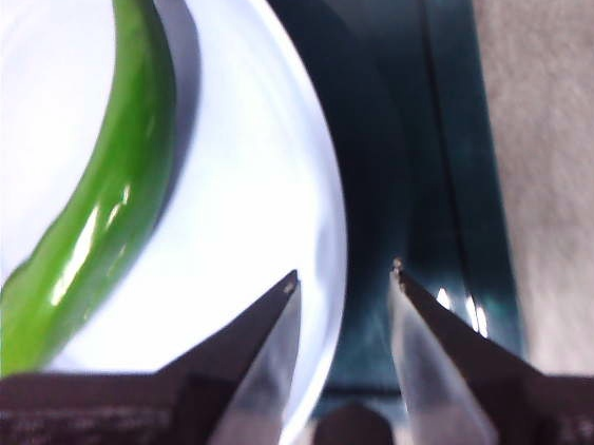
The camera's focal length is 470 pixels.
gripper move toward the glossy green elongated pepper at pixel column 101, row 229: Left by 3.0 in, then up by 0.3 in, then forward by 0.7 in
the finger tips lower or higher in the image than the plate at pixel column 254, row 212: Lower
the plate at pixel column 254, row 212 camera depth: 6.1 in
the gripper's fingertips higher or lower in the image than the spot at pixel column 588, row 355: Higher
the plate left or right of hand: Left
